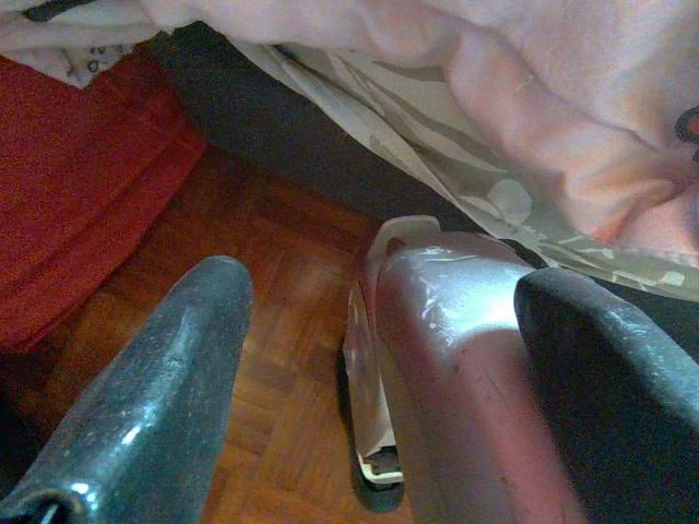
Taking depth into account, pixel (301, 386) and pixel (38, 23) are 445mm apart.
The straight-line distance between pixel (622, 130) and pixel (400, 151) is 154mm.
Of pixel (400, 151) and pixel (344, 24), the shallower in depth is pixel (344, 24).
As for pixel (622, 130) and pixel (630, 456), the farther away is pixel (622, 130).
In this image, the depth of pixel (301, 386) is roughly 560mm.
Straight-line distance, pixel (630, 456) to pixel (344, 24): 169mm.
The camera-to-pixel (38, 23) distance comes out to 258mm.
